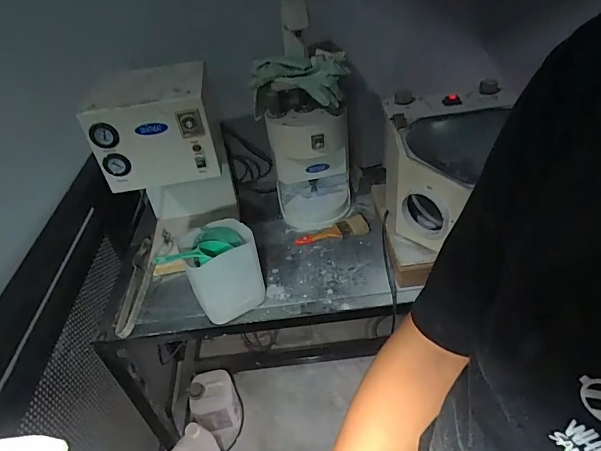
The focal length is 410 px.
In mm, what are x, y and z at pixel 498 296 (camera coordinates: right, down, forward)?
(181, 65, 374)

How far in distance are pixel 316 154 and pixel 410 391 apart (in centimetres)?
69.6

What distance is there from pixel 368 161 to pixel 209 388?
0.90 metres

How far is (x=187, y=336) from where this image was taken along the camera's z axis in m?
0.90

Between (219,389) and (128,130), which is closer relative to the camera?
(128,130)

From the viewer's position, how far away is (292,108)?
1016 mm

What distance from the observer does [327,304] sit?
0.91 metres

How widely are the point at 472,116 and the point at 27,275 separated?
127.5 cm

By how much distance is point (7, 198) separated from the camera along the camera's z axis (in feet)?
3.73

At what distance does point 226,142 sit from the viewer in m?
1.18

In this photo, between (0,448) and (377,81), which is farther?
(377,81)

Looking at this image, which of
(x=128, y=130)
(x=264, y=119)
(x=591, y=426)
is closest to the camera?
(x=591, y=426)

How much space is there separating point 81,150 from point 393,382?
0.94m

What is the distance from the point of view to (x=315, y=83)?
0.95 meters

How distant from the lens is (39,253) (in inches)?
46.81

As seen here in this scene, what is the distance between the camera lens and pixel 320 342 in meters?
1.67

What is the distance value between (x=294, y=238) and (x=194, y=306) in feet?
1.05

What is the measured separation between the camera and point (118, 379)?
106.3 centimetres

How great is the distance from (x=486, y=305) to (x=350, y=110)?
77.6 centimetres

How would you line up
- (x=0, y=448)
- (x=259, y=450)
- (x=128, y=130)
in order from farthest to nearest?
(x=259, y=450) → (x=128, y=130) → (x=0, y=448)

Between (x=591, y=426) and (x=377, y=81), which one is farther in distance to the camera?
(x=377, y=81)

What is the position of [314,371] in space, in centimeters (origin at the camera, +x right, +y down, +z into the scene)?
(5.1, 54.6, 152.8)

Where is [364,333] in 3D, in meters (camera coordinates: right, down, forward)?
(0.263, 0.441, 1.672)
